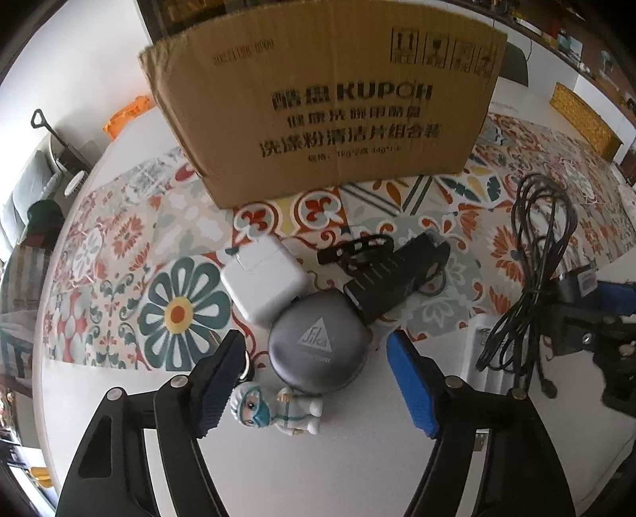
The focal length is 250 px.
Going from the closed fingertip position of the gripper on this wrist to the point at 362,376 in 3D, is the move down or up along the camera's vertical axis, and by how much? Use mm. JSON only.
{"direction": "down", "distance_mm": 28}

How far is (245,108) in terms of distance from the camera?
0.378ft

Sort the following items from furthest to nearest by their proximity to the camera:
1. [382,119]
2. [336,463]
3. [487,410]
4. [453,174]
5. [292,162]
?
[453,174], [292,162], [382,119], [336,463], [487,410]

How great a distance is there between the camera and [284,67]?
0.094 m

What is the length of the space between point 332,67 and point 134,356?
0.797 ft

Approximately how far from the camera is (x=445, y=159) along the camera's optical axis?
17.6cm

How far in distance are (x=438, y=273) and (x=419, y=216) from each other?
0.165 feet

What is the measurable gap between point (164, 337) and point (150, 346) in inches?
0.67

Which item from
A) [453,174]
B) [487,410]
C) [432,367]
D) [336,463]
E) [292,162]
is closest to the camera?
[487,410]

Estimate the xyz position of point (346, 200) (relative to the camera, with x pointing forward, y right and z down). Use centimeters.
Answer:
(19.1, 2.5, -5.7)

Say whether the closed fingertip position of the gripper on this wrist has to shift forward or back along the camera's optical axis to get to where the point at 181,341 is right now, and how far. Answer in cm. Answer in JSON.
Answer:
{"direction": "forward", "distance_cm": 2.2}

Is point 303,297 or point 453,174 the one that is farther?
point 453,174

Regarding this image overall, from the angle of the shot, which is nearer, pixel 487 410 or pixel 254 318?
pixel 487 410

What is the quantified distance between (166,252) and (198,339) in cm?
9.1

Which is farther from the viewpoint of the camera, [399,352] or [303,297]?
[303,297]

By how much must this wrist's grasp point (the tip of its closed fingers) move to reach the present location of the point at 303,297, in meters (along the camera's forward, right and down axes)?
(0.006, -0.006, -0.020)

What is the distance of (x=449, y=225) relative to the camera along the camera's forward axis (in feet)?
0.562

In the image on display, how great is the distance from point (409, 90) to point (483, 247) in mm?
129

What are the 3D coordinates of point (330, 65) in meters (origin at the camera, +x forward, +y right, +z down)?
(0.097, 0.008, -0.110)

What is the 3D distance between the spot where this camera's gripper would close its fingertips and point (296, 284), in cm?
2.9

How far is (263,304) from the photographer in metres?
0.129

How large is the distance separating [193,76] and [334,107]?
0.085 meters

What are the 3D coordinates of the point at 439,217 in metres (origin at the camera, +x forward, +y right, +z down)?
(0.176, 0.100, -0.043)

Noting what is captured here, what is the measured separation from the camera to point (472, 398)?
2.37 inches

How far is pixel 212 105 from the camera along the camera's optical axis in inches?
4.22

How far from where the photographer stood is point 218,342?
150 mm

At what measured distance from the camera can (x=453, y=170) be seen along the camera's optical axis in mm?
189
